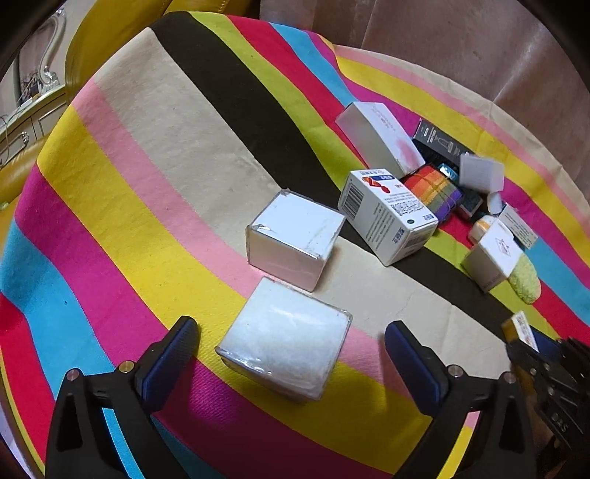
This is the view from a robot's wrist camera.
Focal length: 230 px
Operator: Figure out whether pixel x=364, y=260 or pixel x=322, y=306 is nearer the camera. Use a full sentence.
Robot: Pixel x=322, y=306 and pixel x=364, y=260 differ in depth, and the closer of them is pixel x=322, y=306.
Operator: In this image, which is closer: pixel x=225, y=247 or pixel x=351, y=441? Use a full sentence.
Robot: Between pixel x=351, y=441 and pixel x=225, y=247, the nearer to the camera turns out to be pixel x=351, y=441.
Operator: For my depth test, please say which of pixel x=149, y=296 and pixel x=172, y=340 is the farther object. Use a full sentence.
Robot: Of the pair pixel x=149, y=296 and pixel x=172, y=340, the one farther out is pixel x=149, y=296.
